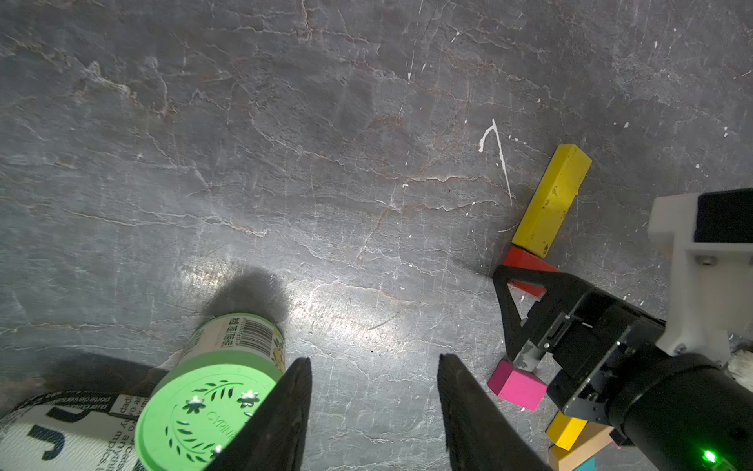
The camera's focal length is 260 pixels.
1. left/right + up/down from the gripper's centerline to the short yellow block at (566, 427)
214mm right, 234mm down
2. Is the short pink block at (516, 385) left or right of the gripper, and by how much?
133mm right
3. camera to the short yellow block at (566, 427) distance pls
About 295mm
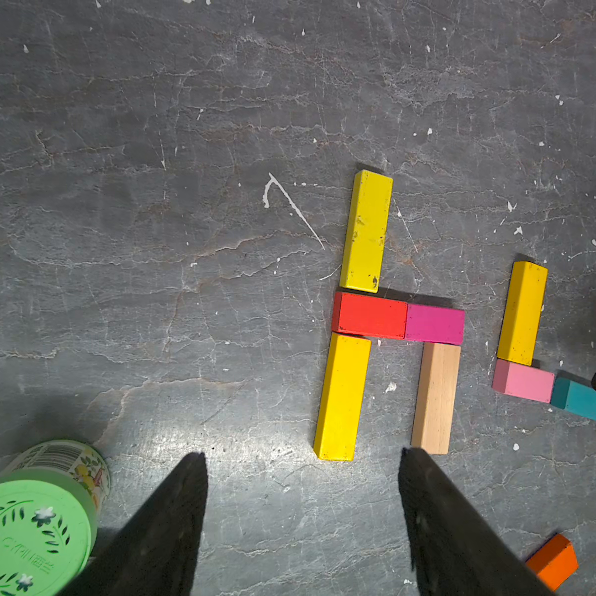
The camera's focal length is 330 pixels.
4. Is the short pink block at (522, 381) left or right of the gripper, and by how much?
205mm right
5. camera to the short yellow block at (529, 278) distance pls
About 317mm
